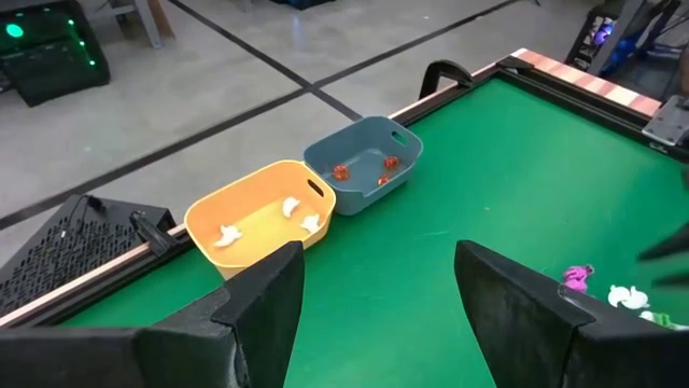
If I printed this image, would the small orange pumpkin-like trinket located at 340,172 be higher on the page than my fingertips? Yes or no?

yes

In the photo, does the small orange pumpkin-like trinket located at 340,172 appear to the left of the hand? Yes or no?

yes

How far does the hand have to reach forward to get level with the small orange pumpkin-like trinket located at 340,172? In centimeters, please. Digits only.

38.6

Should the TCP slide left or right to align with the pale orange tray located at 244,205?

left

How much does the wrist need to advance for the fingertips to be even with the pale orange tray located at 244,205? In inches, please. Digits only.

12.0

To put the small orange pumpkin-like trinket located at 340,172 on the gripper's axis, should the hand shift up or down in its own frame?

down

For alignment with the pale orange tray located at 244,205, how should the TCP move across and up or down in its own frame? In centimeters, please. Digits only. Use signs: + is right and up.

[-13.9, -10.1]

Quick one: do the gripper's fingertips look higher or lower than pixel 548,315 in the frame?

higher

